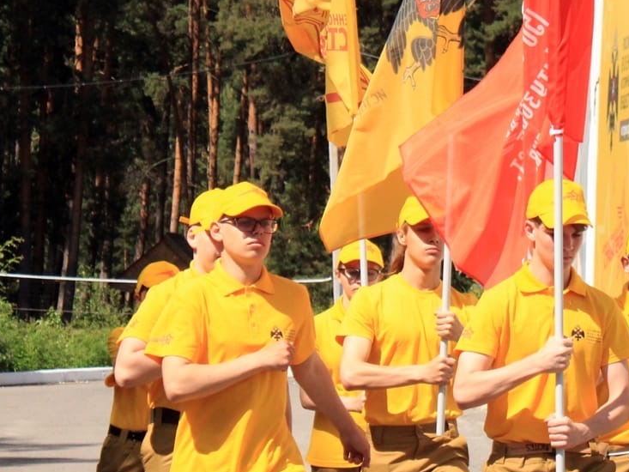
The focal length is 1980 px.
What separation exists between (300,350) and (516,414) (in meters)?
0.77

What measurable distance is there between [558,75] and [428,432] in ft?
5.45

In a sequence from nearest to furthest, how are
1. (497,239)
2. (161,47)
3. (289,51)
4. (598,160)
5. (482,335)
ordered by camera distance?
(482,335) < (497,239) < (598,160) < (289,51) < (161,47)

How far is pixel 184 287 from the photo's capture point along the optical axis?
653cm

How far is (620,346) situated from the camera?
692 cm

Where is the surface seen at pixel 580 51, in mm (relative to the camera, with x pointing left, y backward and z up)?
(-1009, -7467, 703)

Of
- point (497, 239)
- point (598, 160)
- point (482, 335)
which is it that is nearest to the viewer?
point (482, 335)

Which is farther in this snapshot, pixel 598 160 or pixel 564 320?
pixel 598 160

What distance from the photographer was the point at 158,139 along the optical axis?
67.5 m

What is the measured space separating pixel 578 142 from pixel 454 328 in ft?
2.96

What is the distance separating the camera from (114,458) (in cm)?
862

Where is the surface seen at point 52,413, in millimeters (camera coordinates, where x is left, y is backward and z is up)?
(3458, -26569, -2351)

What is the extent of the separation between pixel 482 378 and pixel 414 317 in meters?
1.66

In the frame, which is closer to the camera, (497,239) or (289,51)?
(497,239)

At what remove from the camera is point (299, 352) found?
21.5ft

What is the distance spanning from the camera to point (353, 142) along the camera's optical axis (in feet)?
31.2

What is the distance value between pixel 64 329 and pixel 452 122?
31.7 metres

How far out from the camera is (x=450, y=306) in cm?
856

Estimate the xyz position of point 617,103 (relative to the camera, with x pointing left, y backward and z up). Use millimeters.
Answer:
(-2731, -17723, 1198)

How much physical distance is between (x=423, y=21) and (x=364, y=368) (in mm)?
2476

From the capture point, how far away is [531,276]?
682cm

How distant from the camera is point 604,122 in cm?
1821

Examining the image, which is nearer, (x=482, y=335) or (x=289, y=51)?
(x=482, y=335)
